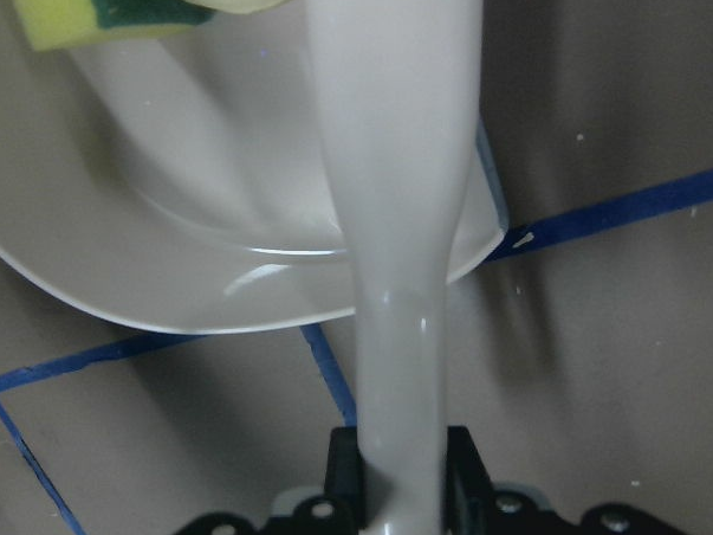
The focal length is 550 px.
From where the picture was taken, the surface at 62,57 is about 22.0 cm away.
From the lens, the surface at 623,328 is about 19.5 cm away.
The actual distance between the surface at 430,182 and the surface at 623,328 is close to 11.3 cm.
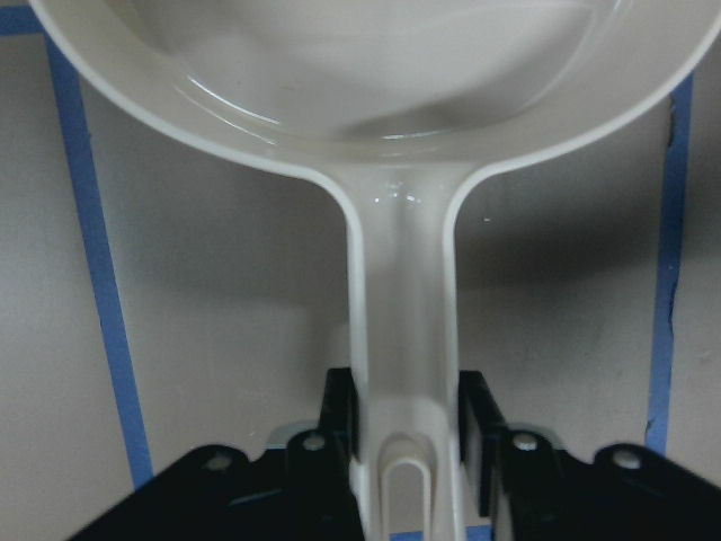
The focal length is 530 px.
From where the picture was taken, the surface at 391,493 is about 24.0 cm away.
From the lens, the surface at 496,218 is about 21.8 cm away.
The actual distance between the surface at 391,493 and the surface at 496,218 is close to 13.2 cm.
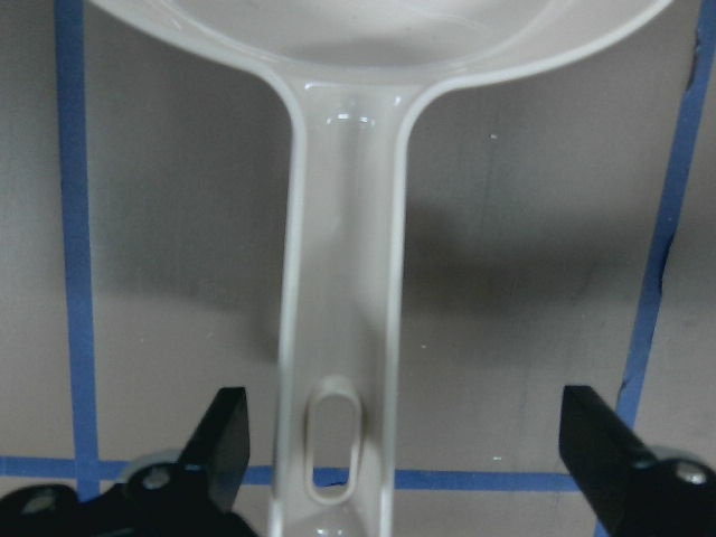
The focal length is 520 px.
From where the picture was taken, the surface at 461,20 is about 19.4 cm away.
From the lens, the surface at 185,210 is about 20.4 cm away.
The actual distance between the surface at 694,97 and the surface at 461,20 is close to 9.9 cm.
